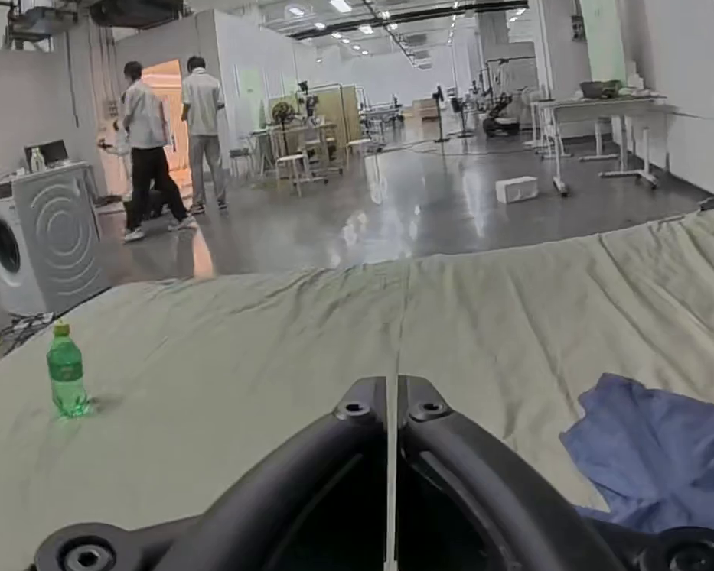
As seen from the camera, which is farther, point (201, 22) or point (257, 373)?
point (201, 22)

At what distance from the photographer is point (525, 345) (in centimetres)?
63.6

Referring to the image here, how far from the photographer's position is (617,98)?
9.150 ft

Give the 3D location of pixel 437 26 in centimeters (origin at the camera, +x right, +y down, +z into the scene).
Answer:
(136.6, -443.6, 648.3)

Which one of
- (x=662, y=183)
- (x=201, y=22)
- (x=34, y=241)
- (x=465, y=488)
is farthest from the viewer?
(x=201, y=22)

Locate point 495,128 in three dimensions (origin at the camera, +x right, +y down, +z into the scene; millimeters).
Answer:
(2340, -2593, 6732)

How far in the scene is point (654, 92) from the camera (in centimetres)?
274.8

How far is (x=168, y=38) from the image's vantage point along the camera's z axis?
6.23 m

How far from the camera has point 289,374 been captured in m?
0.68

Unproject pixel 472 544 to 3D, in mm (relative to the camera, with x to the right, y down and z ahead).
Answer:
(20, 51, 73)

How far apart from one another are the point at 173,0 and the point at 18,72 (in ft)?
9.79

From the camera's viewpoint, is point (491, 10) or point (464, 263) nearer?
point (464, 263)

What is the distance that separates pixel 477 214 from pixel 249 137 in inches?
183.35

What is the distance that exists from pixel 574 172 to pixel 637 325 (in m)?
3.79

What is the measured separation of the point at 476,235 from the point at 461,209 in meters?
0.69

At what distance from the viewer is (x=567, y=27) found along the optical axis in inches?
181.91

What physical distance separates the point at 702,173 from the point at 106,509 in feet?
11.40

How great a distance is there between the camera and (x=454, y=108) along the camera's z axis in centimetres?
672.0

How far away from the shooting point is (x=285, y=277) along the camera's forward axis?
3.591 feet

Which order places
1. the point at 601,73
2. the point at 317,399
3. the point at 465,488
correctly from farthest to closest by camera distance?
the point at 601,73, the point at 317,399, the point at 465,488

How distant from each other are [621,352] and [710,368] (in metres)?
0.13

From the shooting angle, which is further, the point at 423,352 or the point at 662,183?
the point at 662,183
